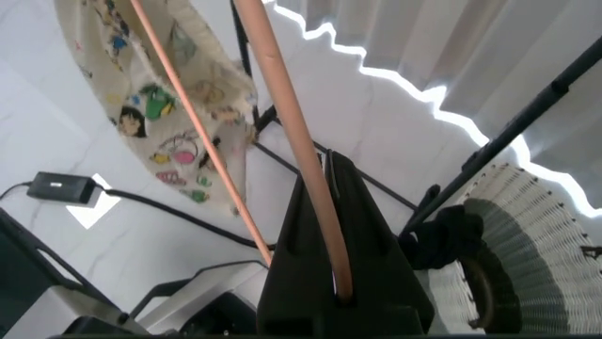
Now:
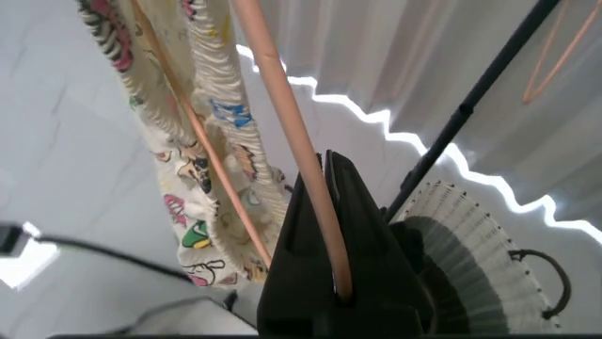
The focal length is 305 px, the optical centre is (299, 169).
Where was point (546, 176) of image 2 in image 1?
out of view
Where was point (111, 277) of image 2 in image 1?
[169, 232]
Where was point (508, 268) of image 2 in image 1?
[577, 264]
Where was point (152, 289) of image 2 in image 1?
[205, 246]
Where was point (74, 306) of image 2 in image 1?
[139, 254]
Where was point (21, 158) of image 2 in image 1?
[91, 117]
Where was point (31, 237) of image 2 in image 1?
[103, 190]
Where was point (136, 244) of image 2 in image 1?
[191, 203]
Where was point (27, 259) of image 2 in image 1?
[100, 209]
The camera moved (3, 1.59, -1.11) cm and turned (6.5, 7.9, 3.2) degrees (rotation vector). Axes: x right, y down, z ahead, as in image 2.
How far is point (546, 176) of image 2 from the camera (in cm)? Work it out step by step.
Same point in image 1: out of view, so can't triangulate
Estimated depth ~ 90.9 cm
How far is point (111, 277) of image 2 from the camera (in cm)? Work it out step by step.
Same point in image 1: (169, 232)
Lens distortion: small
Corrected for the turn = (169, 232) rotated by (-6.5, -7.9, -3.2) degrees = (116, 285)
Parallax in y = 285 - 277 = 8 px, too small to triangulate
Estimated depth ~ 98.9 cm
